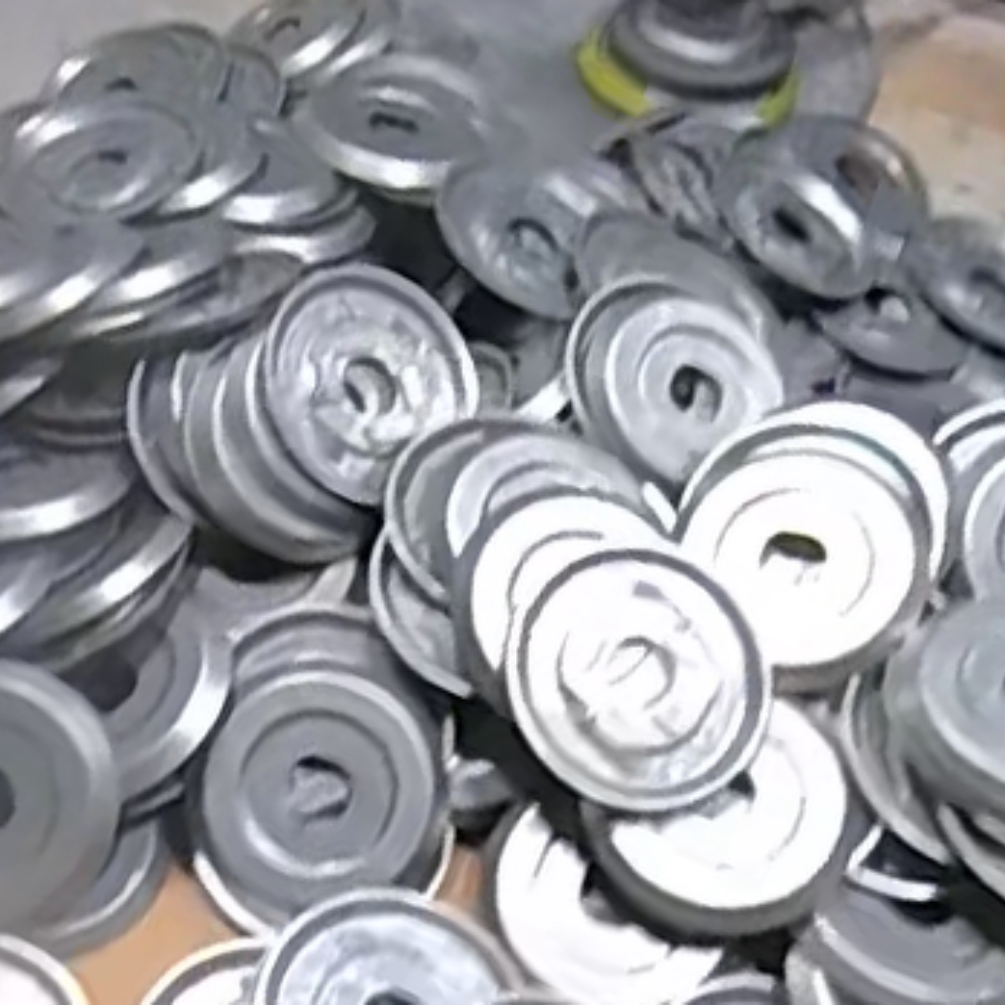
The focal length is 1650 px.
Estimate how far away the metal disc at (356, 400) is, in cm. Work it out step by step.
Edge pixels: (308, 274), (452, 421)
Physical size ≈ 7.4 cm
Size in pixels = sqrt((452 - 308)^2 + (421 - 274)^2) = 206 px
Depth = focal length * physical size / size in pixels = 1650 * 7.4 / 206 = 59.3 cm
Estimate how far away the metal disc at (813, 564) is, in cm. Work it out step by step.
Edge pixels: (737, 433), (888, 651)
Physical size ≈ 9.0 cm
Size in pixels = sqrt((888 - 737)^2 + (651 - 433)^2) = 265 px
Depth = focal length * physical size / size in pixels = 1650 * 9.0 / 265 = 56.0 cm
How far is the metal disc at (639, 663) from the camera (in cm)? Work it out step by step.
Edge pixels: (637, 544), (637, 814)
Physical size ≈ 8.7 cm
Size in pixels = 814 - 544 = 270 px
Depth = focal length * physical size / size in pixels = 1650 * 8.7 / 270 = 53.2 cm
